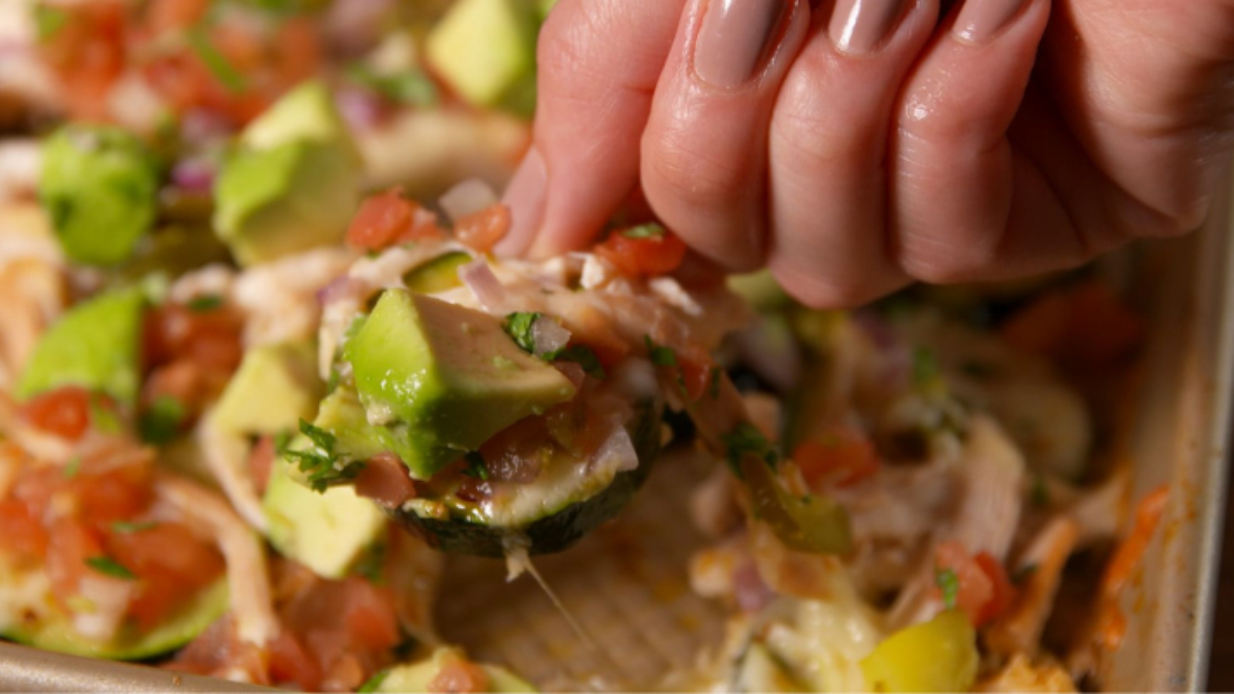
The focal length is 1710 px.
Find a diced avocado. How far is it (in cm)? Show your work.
Location: (445, 377)
Opposite edges: (346, 347), (568, 399)
Size in the image = sqrt((568 - 346)**2 + (399 - 347)**2) = 228 px
Real size ~ 2.8 cm
Distance from the camera = focal length * real size / size in the image = 1710 * 2.8 / 228 = 21.0 cm
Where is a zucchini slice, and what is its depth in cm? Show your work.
Location: (544, 516)
Opposite edges: (429, 543), (655, 460)
Size in the image = sqrt((655 - 429)**2 + (543 - 460)**2) = 241 px
Real size ~ 3.2 cm
Distance from the camera = focal length * real size / size in the image = 1710 * 3.2 / 241 = 22.7 cm
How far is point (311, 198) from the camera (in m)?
0.286
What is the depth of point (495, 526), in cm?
22.3
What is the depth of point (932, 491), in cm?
27.2
